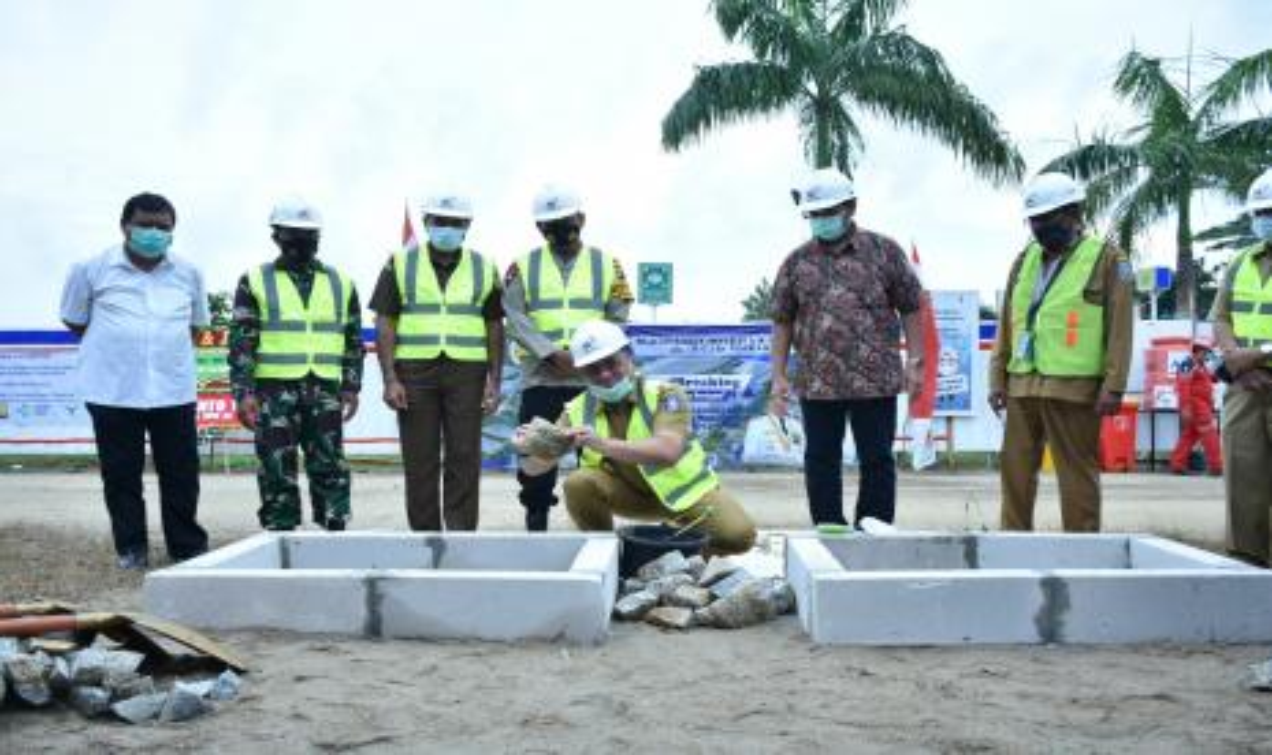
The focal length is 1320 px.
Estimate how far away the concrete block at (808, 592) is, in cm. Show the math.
Endpoints: (817, 534), (817, 642)
Physical span ~ 43.3 cm
Span in pixels = 642 - 534 = 108 px
Depth = focal length * physical span / span in pixels = 1320 * 43.3 / 108 = 529.2 cm
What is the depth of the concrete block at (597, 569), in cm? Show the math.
Endpoints: (608, 534), (608, 617)
Physical span ~ 33.8 cm
Span in pixels = 617 - 534 = 83 px
Depth = focal length * physical span / span in pixels = 1320 * 33.8 / 83 = 537.5 cm
